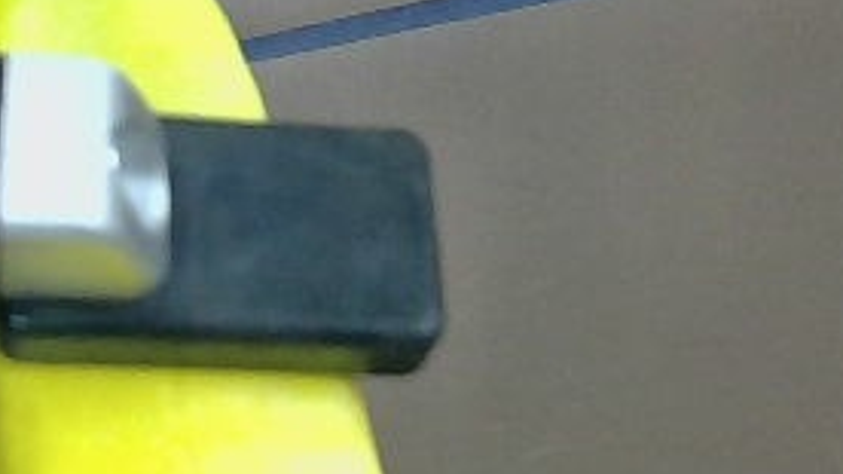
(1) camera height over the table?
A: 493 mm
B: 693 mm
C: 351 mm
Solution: C
